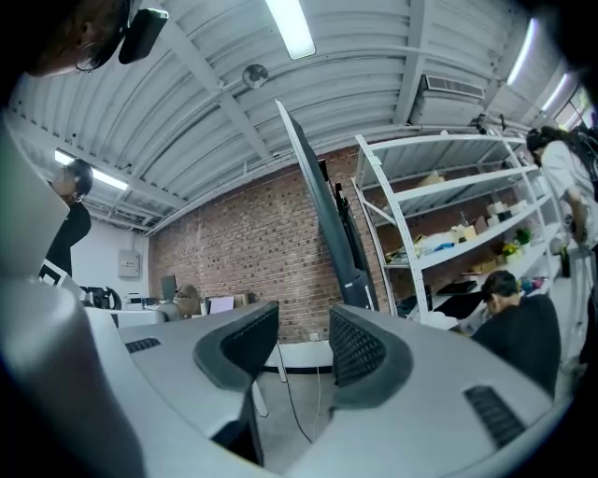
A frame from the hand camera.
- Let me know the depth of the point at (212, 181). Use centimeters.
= 209.4
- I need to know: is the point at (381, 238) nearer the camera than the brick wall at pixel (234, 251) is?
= Yes
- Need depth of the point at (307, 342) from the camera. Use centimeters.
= 123.3
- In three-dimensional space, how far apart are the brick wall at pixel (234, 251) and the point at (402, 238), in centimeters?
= 174.0
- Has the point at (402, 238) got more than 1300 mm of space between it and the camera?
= No
